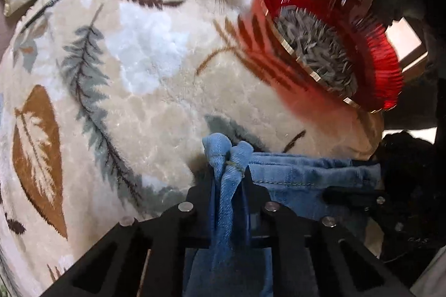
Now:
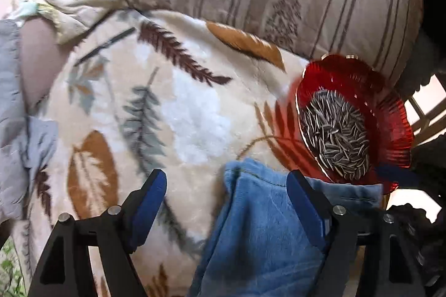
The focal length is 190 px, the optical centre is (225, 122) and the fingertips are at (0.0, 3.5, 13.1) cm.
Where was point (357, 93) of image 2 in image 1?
[329, 12]
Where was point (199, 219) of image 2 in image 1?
[156, 157]
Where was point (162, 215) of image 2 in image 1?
[107, 164]
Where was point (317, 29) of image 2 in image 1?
out of view
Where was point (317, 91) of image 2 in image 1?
[285, 6]
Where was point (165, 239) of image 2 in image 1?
[114, 198]
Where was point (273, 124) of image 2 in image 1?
[237, 38]
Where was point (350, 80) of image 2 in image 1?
out of view
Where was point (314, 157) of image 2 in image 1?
[293, 71]
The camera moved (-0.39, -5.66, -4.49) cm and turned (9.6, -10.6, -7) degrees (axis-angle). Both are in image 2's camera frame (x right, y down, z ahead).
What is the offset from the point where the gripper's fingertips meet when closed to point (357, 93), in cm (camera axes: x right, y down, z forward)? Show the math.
Match in image 1: (329, 12)
Lens distortion: too large to triangulate
Depth ≈ 24.5 cm
Right of the camera ≈ 20.9 cm
Down from the camera ≈ -4.6 cm
From the fingertips = (right, down, depth) - fingertips = (20.9, -4.6, 24.5) - (0.0, 3.5, 13.1) = (20.9, -8.1, 11.4) cm
Between the fingers? no
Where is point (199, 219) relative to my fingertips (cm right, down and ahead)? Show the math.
Match in image 1: (156, 157)
Lens distortion: too large to triangulate
Depth ≈ 17.2 cm
Right of the camera ≈ -2.6 cm
Down from the camera ≈ 9.8 cm
From the fingertips = (right, down, depth) - fingertips = (-2.6, 9.8, 17.2) - (0.0, 3.5, 13.1) = (-2.6, 6.3, 4.1) cm
Between the fingers? no
